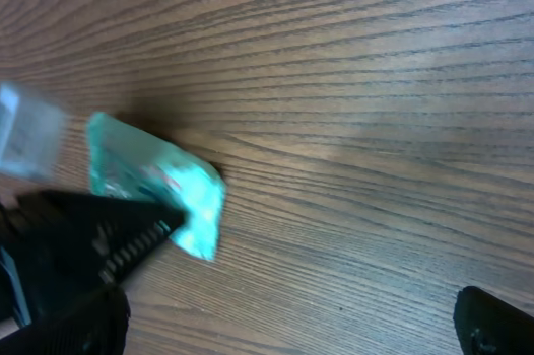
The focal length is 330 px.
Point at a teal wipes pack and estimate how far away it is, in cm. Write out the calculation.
Location: (142, 168)
Endpoints: (88, 139), (218, 220)
Apparent span = sqrt((218 - 88)**2 + (220 - 139)**2) = 153 px
Physical span ~ 11.8 cm
Depth = focal length * physical span / apparent span = 330 * 11.8 / 153 = 25.5 cm
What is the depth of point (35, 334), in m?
0.064
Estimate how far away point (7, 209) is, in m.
0.166
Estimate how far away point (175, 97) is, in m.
0.246
